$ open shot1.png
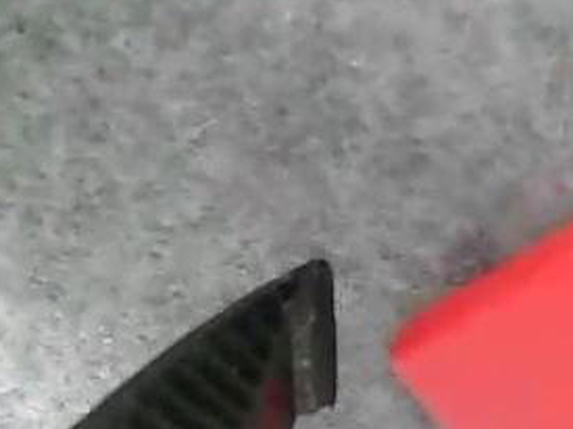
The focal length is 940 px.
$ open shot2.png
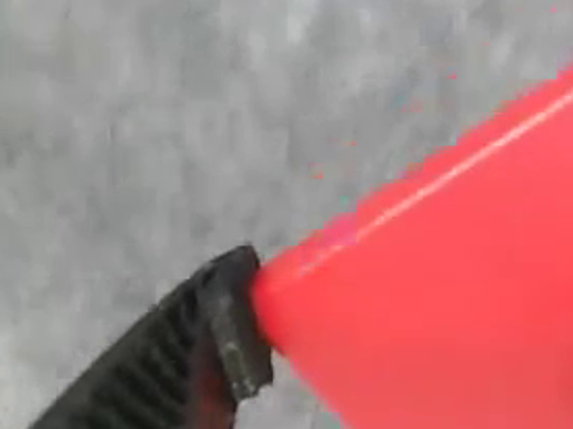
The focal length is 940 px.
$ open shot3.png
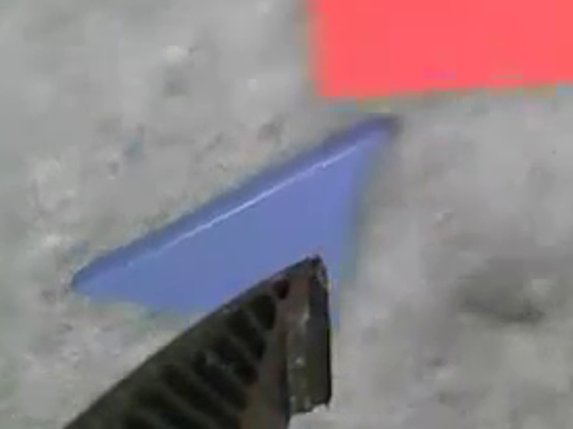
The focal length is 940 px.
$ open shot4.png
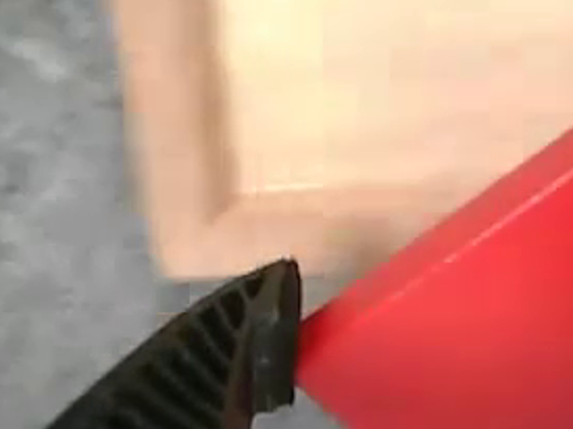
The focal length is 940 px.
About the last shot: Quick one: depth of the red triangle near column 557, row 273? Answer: 10.5 centimeters.
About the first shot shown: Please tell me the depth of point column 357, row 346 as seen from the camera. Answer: 13.0 centimeters.
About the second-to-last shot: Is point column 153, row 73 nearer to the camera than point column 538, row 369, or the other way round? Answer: Point column 153, row 73.
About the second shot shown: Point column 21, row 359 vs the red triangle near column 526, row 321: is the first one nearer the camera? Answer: Nope.
